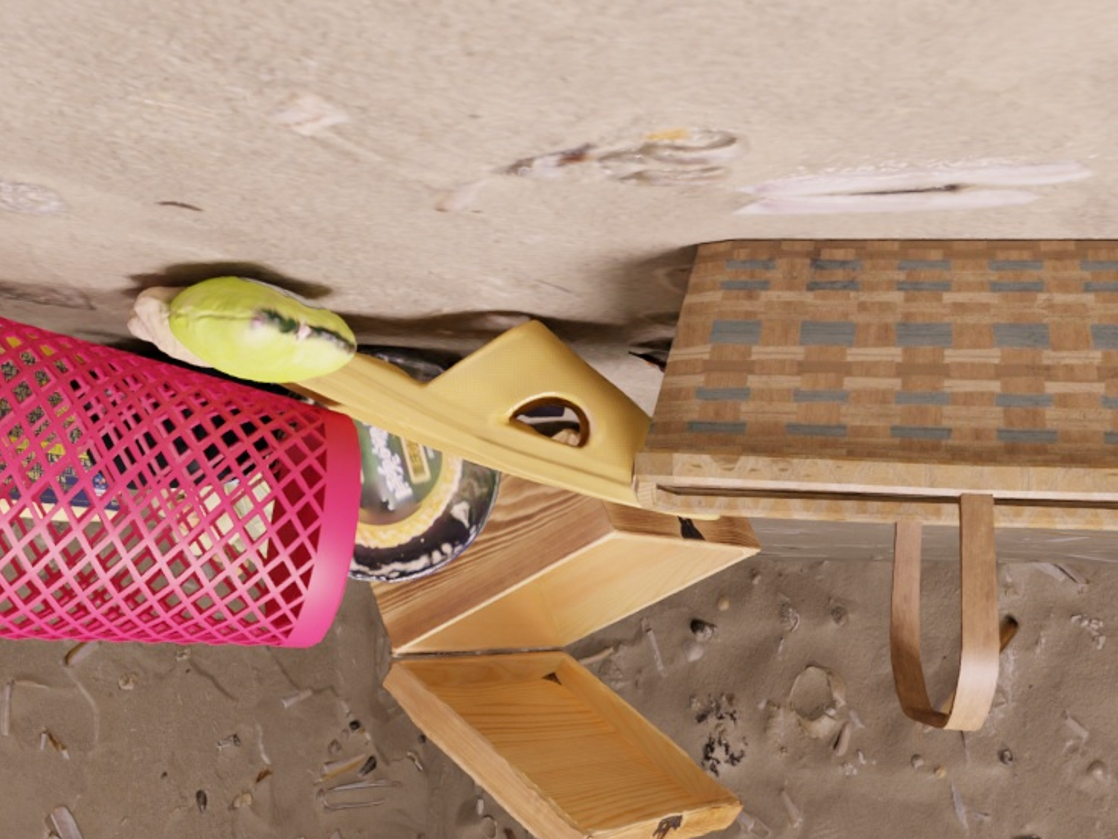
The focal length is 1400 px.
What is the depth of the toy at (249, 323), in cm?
67.3
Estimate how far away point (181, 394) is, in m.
0.793
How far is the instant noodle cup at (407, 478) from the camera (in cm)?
86.8
